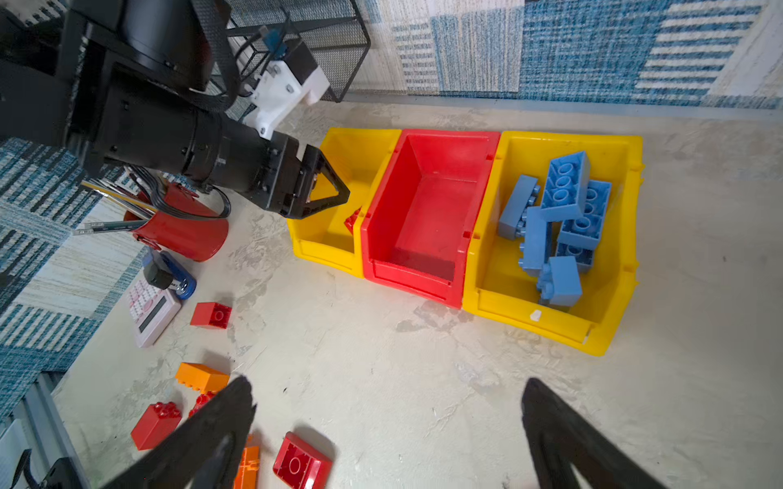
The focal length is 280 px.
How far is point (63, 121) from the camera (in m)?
0.149
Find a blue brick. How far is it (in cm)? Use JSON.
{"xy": [564, 197], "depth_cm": 26.8}
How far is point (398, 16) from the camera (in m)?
0.423
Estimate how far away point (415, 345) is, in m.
0.318
